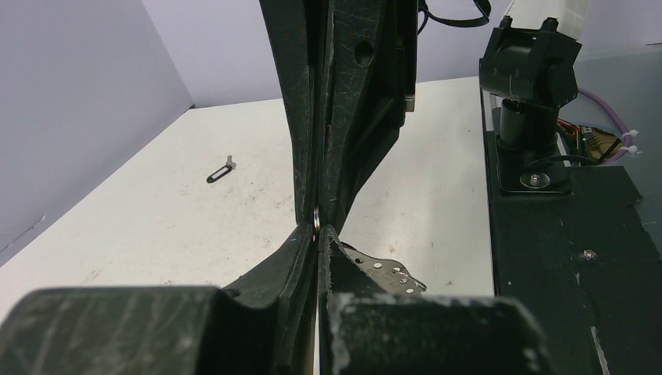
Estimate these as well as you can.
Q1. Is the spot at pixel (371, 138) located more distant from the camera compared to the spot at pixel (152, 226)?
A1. No

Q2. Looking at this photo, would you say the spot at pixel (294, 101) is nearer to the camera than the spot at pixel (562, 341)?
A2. Yes

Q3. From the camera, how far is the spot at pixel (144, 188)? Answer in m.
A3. 0.610 m

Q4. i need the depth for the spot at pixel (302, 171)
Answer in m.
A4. 0.152 m

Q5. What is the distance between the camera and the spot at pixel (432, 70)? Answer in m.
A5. 0.698 m

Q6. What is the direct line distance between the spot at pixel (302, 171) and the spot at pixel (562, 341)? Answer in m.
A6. 0.248 m

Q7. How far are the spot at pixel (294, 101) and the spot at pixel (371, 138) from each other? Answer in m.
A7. 0.045 m

